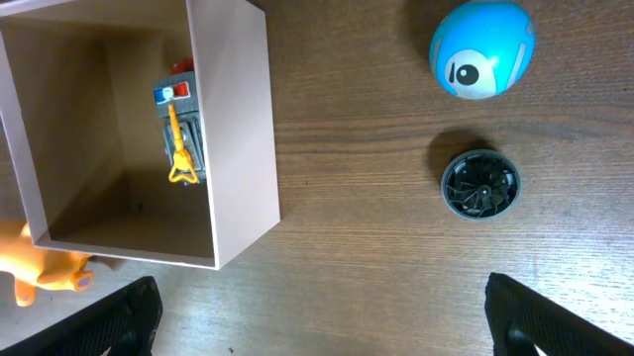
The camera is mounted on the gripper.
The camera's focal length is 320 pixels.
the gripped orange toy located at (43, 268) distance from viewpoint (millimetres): 342
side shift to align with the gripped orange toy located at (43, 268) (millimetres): left: 293
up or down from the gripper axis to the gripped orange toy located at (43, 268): down
